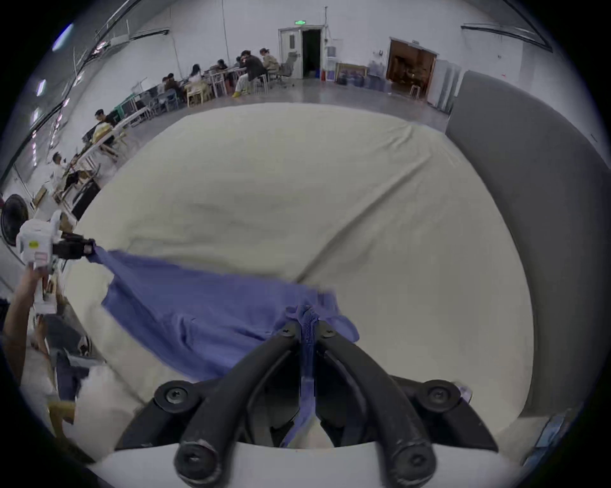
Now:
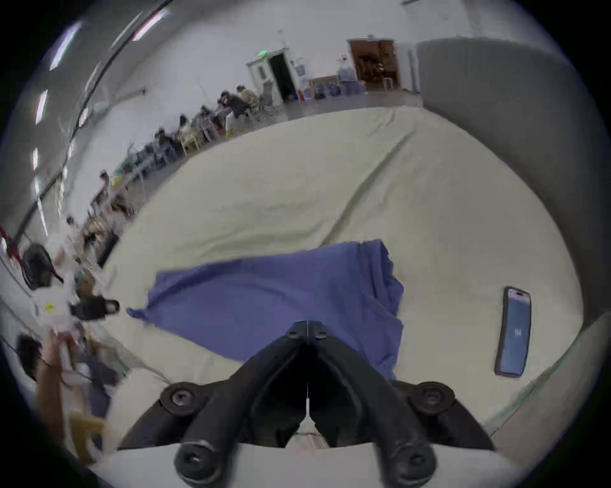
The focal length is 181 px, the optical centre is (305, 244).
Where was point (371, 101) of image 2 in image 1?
[392, 105]
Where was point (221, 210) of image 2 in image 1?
[184, 201]
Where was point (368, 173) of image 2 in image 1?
[359, 206]
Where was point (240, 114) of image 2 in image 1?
[254, 78]
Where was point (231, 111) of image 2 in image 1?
[246, 73]
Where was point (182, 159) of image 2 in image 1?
[183, 109]
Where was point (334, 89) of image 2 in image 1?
[358, 79]
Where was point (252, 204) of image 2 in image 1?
[217, 206]
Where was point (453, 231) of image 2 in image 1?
[425, 315]
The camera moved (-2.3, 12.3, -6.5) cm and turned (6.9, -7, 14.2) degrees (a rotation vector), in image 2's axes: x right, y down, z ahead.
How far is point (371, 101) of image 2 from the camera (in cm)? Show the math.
Same point in image 1: (392, 105)
Lens distortion: too large to triangulate
Estimated depth ≈ 343.5 cm
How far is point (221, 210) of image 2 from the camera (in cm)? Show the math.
Same point in image 1: (184, 201)
Lens distortion: too large to triangulate
Estimated depth ≈ 53.4 cm
